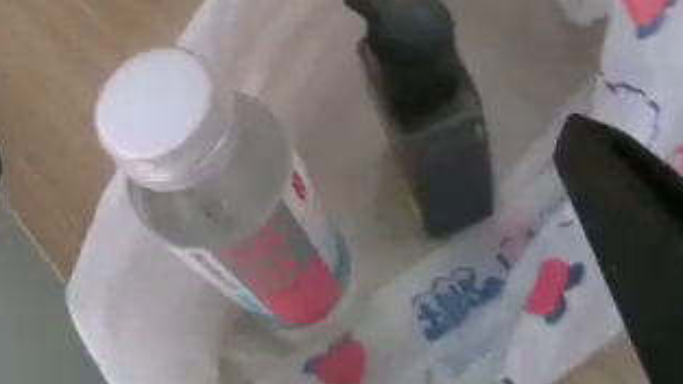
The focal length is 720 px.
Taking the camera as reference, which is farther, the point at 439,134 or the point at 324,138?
the point at 324,138

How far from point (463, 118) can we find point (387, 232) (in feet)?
0.33

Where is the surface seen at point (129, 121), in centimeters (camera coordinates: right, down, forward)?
(-5.9, -2.0, 19.4)

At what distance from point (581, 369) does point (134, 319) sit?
195 mm

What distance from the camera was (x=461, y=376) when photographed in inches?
12.06

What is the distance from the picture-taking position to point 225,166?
8.14 inches

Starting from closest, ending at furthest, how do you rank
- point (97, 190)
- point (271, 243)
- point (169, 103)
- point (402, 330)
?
point (169, 103), point (271, 243), point (402, 330), point (97, 190)

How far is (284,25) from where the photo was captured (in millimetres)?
342

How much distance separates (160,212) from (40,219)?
0.24 metres

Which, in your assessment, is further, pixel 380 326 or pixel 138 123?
pixel 380 326

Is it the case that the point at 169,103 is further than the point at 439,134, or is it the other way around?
the point at 439,134

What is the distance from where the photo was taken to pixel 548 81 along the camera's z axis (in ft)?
1.26

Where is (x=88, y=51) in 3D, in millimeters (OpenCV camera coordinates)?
(-173, -97, 466)

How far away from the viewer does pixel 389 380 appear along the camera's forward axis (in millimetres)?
331

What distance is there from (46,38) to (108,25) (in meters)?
0.05

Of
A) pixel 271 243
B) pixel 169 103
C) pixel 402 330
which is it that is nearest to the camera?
pixel 169 103

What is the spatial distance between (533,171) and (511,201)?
0.02 meters

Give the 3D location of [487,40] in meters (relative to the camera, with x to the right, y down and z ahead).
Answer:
(0.076, -0.082, 0.400)

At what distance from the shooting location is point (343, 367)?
0.34 meters

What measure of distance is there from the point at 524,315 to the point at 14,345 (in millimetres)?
1200

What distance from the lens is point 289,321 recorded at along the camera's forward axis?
0.33 m

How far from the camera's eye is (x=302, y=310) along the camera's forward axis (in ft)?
1.03

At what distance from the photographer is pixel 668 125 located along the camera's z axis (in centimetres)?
29.5
